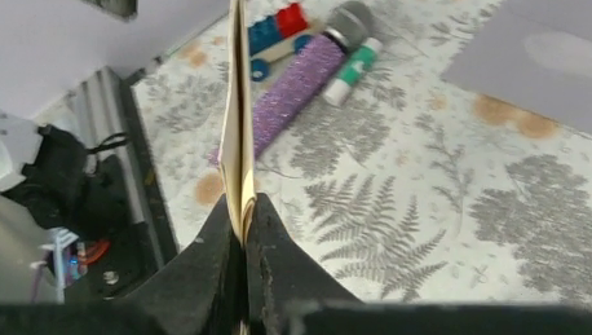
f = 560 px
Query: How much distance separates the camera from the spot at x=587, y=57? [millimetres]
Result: Approximately 496mm.
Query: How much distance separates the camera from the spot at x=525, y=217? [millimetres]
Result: Approximately 450mm.
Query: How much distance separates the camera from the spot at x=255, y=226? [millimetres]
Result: Approximately 114mm.
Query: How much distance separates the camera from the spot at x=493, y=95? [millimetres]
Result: Approximately 518mm.
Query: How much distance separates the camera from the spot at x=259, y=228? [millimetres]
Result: Approximately 113mm.
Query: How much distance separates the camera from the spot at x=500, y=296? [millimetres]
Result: Approximately 429mm.
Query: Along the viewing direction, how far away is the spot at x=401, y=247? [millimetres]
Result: Approximately 484mm.
